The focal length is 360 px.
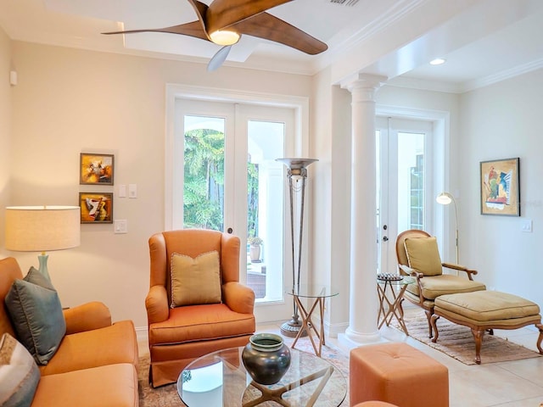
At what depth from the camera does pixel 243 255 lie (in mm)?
3887

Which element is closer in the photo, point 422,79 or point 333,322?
point 333,322

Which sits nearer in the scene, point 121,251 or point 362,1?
point 362,1

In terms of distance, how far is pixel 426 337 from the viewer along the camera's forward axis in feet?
11.8

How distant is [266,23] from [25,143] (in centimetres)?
251

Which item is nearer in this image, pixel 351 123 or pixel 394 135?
pixel 351 123

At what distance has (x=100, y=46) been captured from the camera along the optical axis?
3.28m

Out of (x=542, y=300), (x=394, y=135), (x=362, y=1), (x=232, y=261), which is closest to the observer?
(x=362, y=1)

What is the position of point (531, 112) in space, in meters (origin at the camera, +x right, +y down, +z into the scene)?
(2.81, -0.98, 3.92)

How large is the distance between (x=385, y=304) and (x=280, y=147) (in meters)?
2.27

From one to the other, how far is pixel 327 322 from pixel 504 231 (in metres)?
2.36

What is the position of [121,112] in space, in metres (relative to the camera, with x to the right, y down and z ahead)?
(-1.39, -0.85, 3.38)

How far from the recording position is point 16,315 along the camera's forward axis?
1.93m

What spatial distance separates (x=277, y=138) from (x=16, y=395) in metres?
3.19

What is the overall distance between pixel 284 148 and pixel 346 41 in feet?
4.19

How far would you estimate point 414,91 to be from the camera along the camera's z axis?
4.45m

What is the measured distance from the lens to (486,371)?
286 centimetres

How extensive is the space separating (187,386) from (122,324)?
2.73 ft

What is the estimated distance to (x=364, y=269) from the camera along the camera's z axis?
3.26m

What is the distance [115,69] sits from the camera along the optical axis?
11.0 feet

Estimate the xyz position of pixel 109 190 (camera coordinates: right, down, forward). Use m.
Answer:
(-1.48, -0.12, 3.34)

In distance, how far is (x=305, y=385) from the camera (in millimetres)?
1956

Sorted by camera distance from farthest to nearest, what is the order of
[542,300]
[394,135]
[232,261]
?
[394,135]
[542,300]
[232,261]
